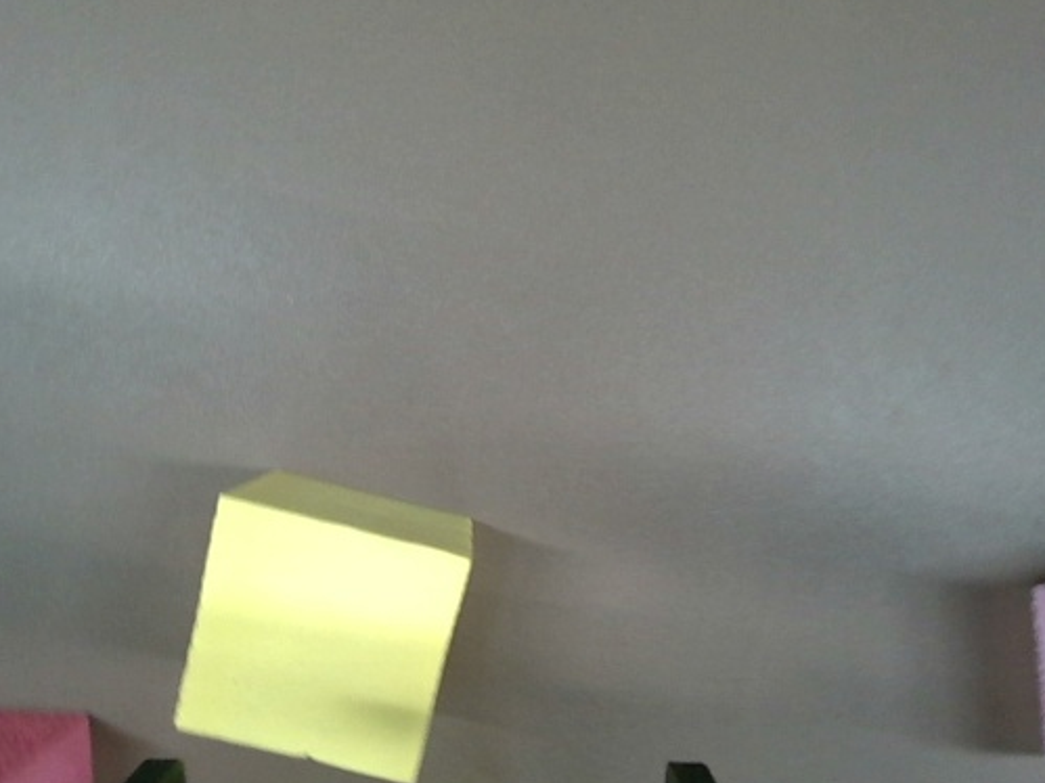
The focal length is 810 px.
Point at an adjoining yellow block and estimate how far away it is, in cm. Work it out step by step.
Position in the image: (331, 595)
Edge pixels: (201, 594), (444, 651)
Size in pixels = sqrt((444 - 201)^2 + (651 - 594)^2) = 250 px
Physical size ≈ 6.0 cm
Distance = focal length * physical size / size in pixels = 810 * 6.0 / 250 = 19.4 cm
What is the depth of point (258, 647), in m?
0.198
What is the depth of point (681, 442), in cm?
25.2
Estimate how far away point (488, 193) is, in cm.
24.1
